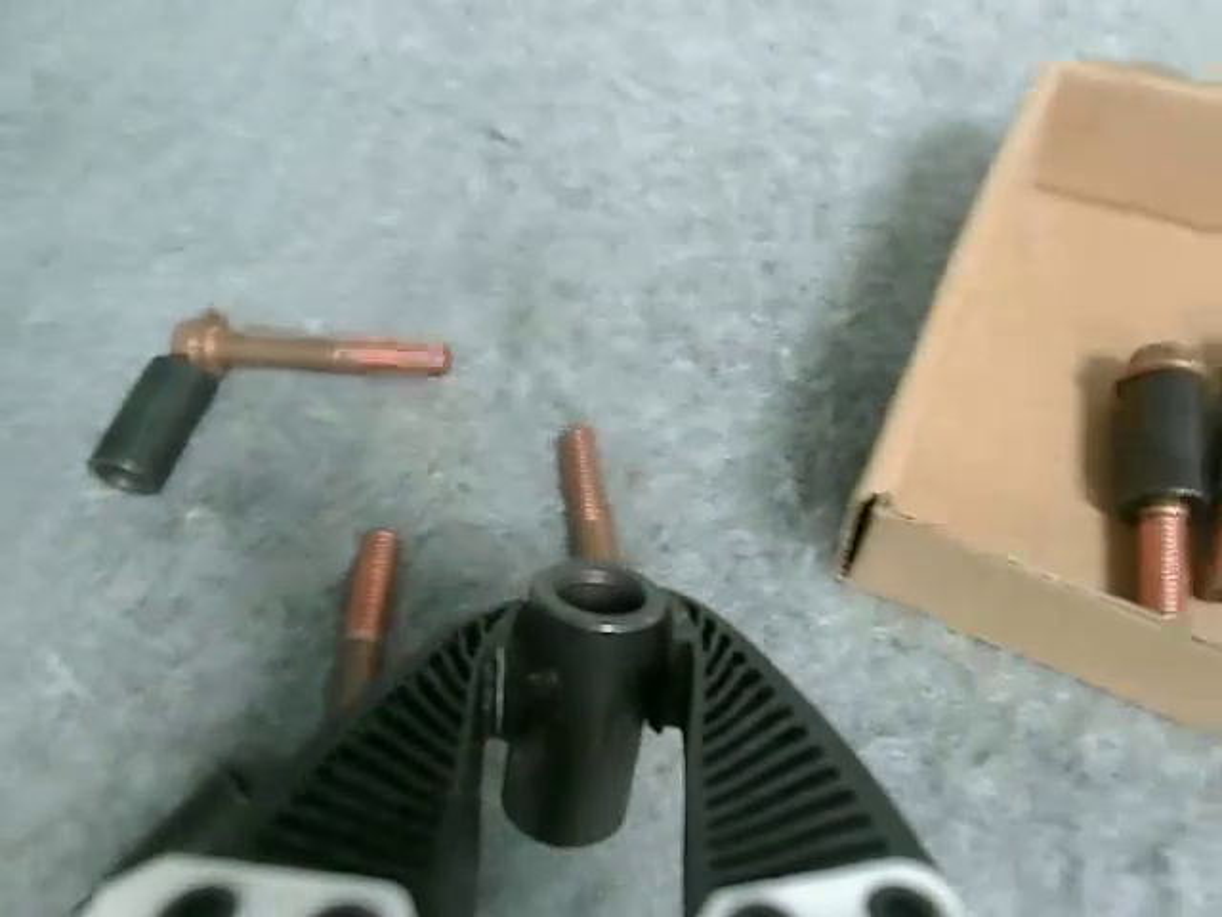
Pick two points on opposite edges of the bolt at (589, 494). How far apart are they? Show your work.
Actual span ≈ 1.1 cm
Edge pixels: (562, 499), (607, 491)
Span in pixels = sqrt((607 - 562)^2 + (499 - 491)^2) = 46 px
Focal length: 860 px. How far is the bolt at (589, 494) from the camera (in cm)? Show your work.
Depth = focal length * actual span / span in pixels = 860 * 1.1 / 46 = 20.6 cm
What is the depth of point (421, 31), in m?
0.337
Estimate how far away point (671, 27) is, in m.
0.328
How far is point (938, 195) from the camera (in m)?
0.271
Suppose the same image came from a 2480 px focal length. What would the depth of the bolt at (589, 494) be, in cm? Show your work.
Depth = focal length * actual span / span in pixels = 2480 * 1.1 / 46 = 59.3 cm
